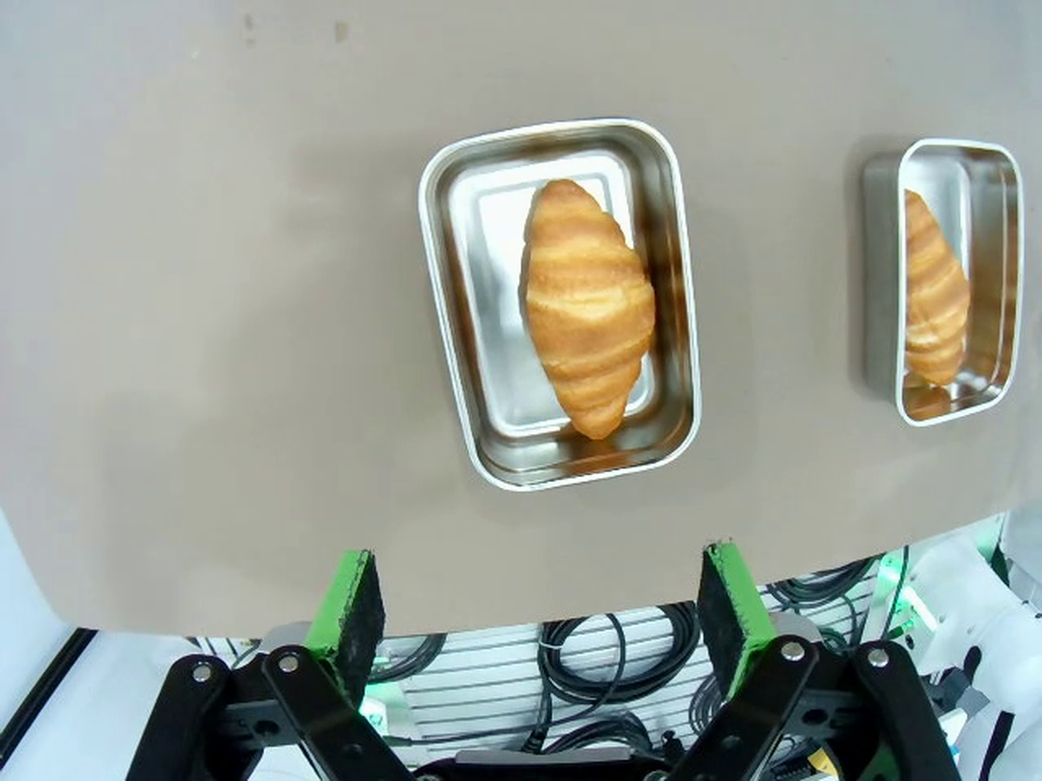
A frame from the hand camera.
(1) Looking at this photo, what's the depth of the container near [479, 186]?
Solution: approximately 12.4 inches
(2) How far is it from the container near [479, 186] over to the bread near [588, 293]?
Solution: approximately 3.5 inches
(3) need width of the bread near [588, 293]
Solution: approximately 2.6 inches
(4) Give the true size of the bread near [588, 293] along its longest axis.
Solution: approximately 5.3 inches
